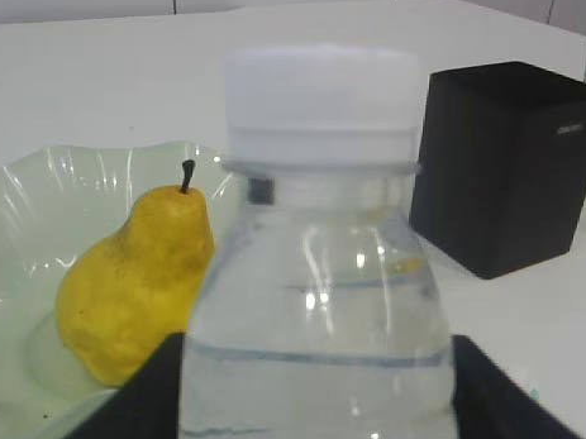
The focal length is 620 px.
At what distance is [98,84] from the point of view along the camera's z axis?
0.63 meters

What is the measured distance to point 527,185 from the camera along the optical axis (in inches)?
13.35

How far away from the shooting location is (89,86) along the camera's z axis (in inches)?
24.40

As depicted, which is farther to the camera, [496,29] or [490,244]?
[496,29]

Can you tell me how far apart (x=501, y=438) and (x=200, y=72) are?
24.72 inches

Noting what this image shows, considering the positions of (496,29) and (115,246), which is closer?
(115,246)

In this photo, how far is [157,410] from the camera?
9.1 centimetres

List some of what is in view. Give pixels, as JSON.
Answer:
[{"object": "bottle", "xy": [319, 315]}]

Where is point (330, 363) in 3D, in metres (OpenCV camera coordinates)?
(0.006, 0.023, 0.098)

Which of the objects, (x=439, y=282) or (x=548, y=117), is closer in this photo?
(x=548, y=117)

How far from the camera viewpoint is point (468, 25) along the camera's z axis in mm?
896

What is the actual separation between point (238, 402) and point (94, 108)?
0.52 meters

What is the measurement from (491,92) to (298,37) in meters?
0.52

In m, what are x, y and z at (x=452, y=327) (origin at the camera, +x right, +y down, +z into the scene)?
(0.084, 0.057, 0.327)

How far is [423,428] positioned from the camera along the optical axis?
3.85 inches

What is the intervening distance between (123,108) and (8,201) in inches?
10.03

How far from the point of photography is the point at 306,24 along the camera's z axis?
871mm

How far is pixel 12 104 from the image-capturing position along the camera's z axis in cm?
57.3
